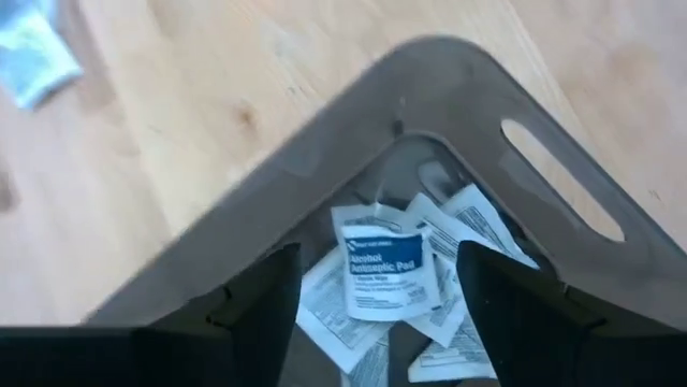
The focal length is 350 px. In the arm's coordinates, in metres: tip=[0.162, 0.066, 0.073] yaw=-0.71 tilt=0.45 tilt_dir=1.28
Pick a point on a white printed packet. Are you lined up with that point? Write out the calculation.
White printed packet: at (390, 273)
Spot straight below the gripper: (392, 238)
Error right in the image: about -0.001 m
Error up in the image: about -0.016 m
Image right, in the arm's axes = (cos(yaw), sin(yaw)) = (cos(-0.71), sin(-0.71)) = (0.758, -0.652)
Image up, in the arm's axes = (-sin(yaw), cos(yaw)) = (0.652, 0.758)
Move = error right * image right + error up * image up = -0.001 * (0.758, -0.652) + (-0.016) * (0.652, 0.758) = (-0.011, -0.011) m
Goal = tip + move = (0.162, 0.066) + (-0.011, -0.011) = (0.151, 0.055) m
Distance to move = sqrt((-0.011)^2 + (-0.011)^2) = 0.016 m
Lined up (within 0.02 m)? 0.016 < 0.02, so yes
